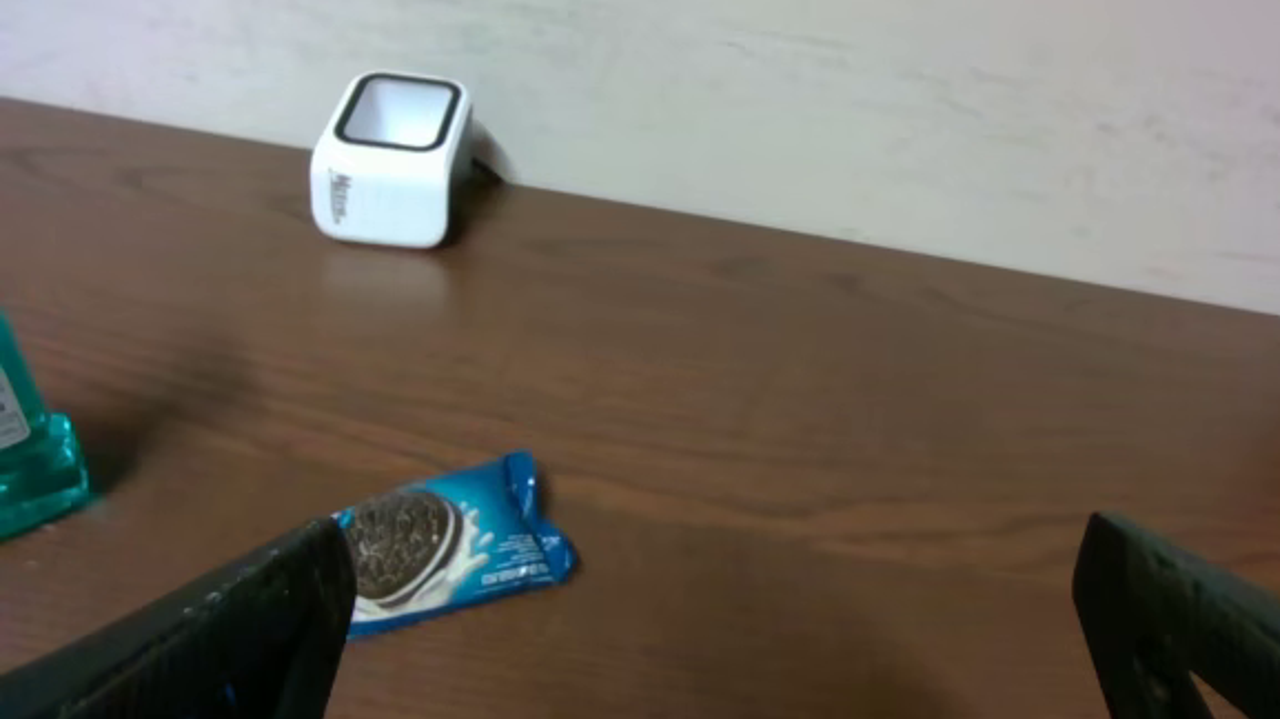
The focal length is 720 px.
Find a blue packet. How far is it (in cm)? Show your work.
Location: (455, 544)
Endpoints: (430, 481), (464, 605)
Size in pixels = sqrt((464 - 430)^2 + (605 - 481)^2) = 129 px
Actual size ≈ 4.6 cm
Distance from the camera = focal length * actual size / size in pixels = 720 * 4.6 / 129 = 25.7 cm
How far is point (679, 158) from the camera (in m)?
0.592
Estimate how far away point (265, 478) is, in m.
0.304
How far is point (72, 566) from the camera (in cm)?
25.7
